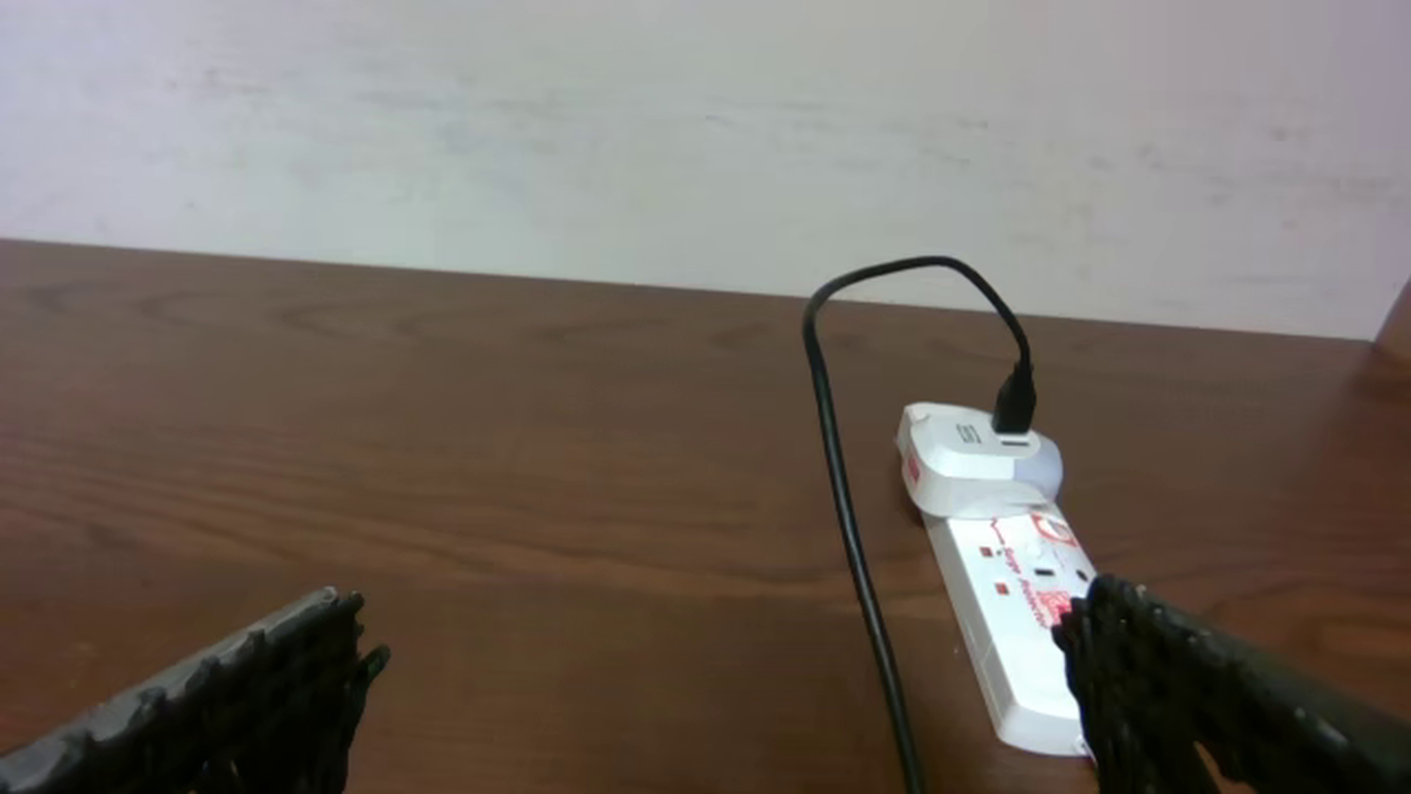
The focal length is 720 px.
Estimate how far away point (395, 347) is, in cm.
49.5
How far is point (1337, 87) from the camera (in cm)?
49.8
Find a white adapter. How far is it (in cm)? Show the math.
Position in the image: (982, 475)
Edge pixels: (951, 596), (1079, 549)
Size in the image = √((1079 − 951)² + (596 − 549)²) = 136 px
Actual size ≈ 6.1 cm
Depth = focal length × actual size ÷ size in the image = 720 × 6.1 ÷ 136 = 32.3 cm
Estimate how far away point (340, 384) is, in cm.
45.0
